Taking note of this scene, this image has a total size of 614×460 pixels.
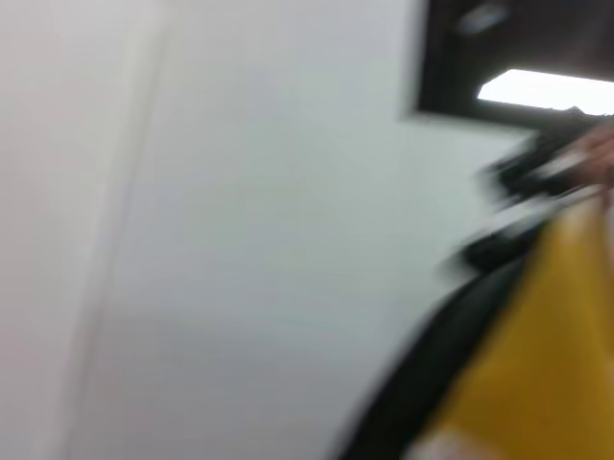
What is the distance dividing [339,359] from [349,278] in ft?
0.36

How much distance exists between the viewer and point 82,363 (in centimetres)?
73.6

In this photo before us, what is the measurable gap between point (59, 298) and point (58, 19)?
0.31m

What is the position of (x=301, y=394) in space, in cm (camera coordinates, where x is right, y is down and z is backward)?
(0.1, 21.0, -75.9)

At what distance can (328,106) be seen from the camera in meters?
0.85

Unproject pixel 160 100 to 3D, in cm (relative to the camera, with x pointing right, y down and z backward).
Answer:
(-19.5, -18.5, -81.9)

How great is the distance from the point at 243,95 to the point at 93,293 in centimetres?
34.2

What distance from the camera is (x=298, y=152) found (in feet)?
2.72

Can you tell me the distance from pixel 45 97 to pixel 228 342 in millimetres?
365

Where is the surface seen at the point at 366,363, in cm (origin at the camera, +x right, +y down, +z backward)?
(8.8, 17.4, -77.7)

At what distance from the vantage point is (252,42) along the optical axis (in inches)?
33.96

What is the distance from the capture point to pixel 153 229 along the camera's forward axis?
0.78m

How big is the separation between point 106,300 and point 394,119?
0.48 m

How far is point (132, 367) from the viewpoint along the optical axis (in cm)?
74.3

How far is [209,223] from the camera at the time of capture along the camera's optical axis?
0.79 meters

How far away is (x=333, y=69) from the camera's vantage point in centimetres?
86.7

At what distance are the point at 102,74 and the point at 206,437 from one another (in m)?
0.47

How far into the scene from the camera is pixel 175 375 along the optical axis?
748 millimetres
